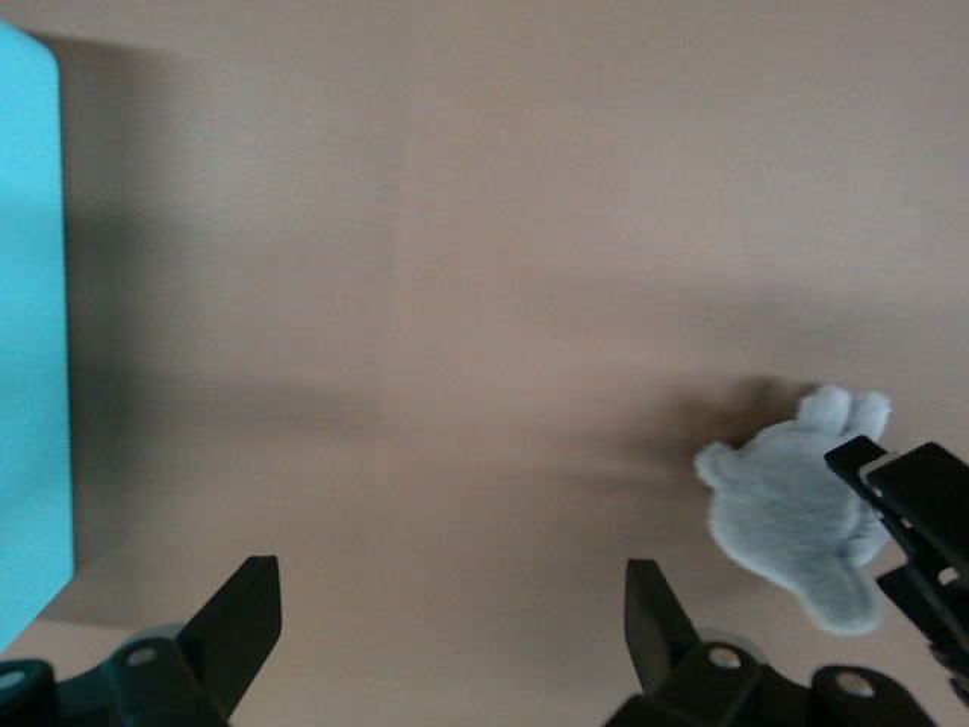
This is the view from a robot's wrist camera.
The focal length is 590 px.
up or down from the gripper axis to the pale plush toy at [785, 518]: Down.
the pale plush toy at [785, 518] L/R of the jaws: Right.
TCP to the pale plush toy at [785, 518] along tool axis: 12.7cm.
